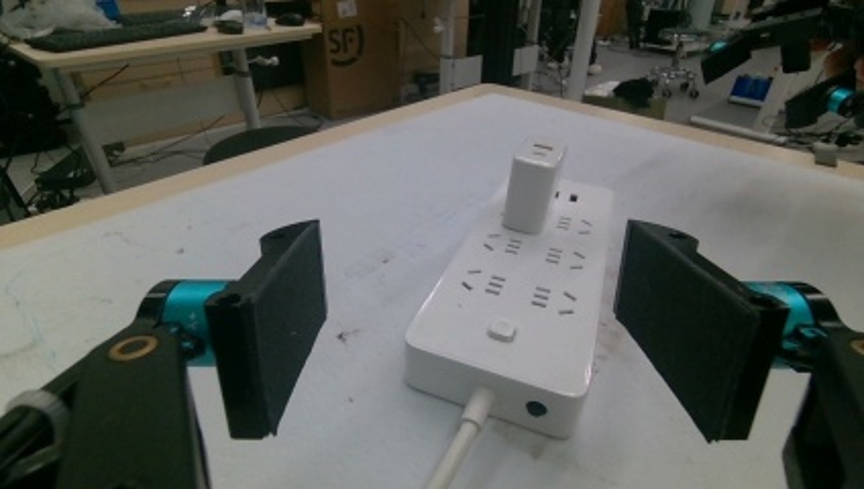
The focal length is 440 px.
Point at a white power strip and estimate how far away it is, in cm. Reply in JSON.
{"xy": [502, 331], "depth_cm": 21.2}
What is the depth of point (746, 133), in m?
2.500
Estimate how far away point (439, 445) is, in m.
0.198
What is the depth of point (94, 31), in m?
1.227
